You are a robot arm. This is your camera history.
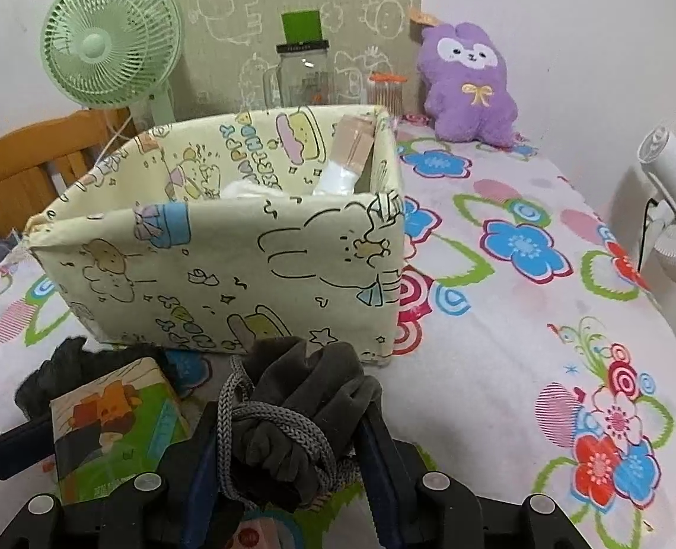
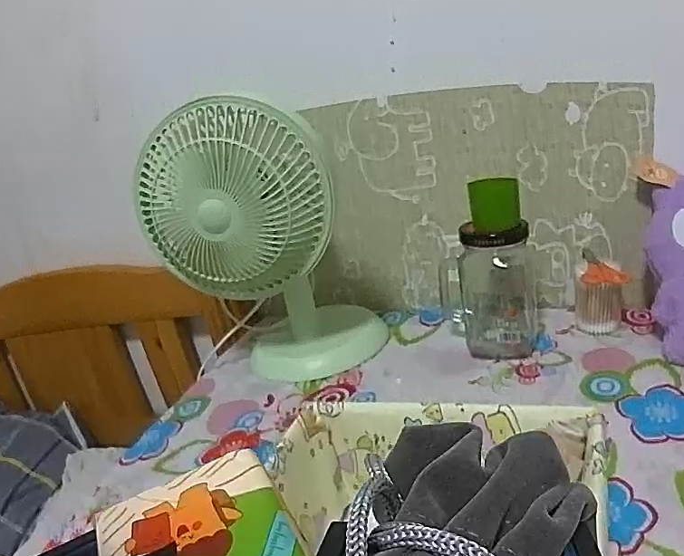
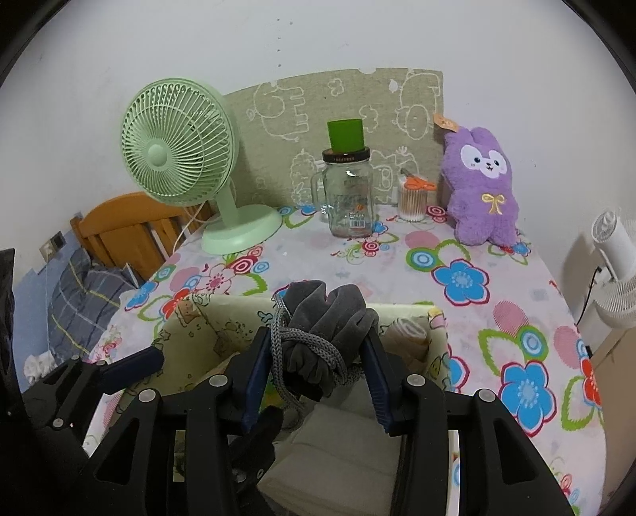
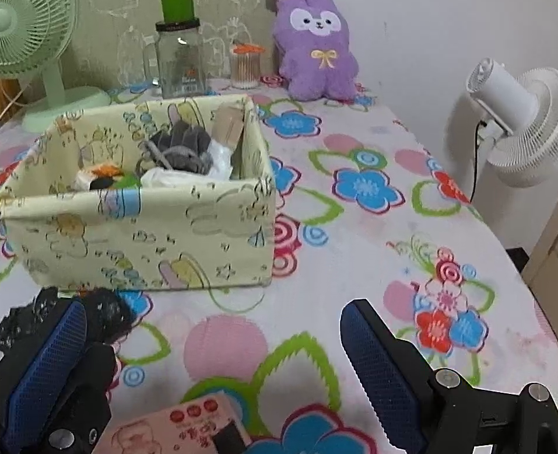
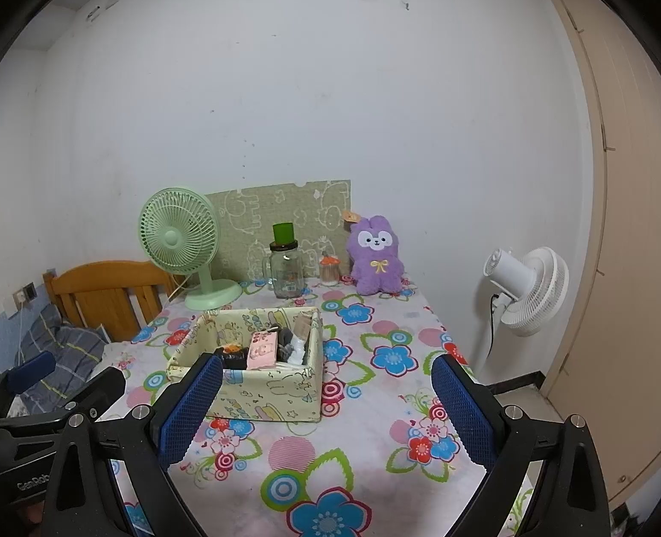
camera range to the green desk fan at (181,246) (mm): 528
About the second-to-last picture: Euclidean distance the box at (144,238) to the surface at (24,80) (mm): 647
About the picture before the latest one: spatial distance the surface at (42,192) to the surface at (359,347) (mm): 266
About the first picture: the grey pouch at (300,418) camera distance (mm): 96
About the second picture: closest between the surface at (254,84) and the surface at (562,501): surface at (562,501)
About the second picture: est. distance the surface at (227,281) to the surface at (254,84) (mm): 303
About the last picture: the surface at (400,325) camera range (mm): 517
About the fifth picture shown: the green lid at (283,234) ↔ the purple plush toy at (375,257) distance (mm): 235
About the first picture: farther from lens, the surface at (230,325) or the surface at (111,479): surface at (230,325)
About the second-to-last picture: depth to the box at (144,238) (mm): 225
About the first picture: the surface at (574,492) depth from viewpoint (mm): 124
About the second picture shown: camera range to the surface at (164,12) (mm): 723
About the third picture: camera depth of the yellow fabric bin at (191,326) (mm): 173
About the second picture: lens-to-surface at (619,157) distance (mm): 583
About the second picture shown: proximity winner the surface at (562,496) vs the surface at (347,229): surface at (562,496)
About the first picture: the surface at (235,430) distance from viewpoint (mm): 94
